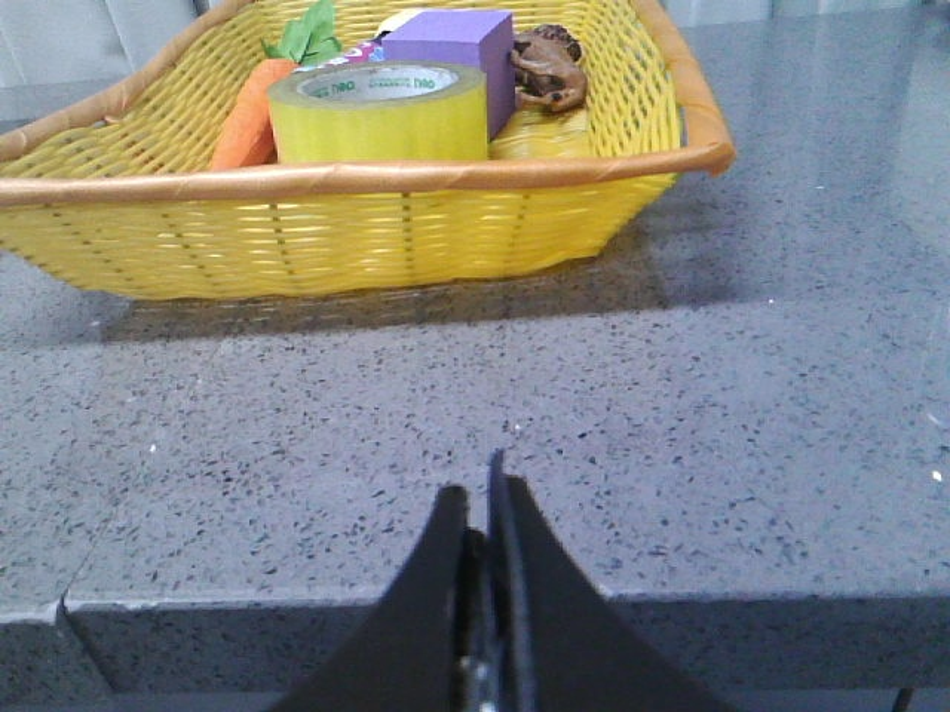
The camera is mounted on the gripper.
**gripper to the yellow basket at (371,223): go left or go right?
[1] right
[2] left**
2

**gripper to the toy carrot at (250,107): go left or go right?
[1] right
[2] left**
2

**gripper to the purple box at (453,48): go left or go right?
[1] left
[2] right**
1

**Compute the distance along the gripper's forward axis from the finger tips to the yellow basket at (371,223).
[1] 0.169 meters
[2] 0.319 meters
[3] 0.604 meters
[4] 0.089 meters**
1

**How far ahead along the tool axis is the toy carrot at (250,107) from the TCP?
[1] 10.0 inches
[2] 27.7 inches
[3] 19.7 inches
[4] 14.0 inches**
4

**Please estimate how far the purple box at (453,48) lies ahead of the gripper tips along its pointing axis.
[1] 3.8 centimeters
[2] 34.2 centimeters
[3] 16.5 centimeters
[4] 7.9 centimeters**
2

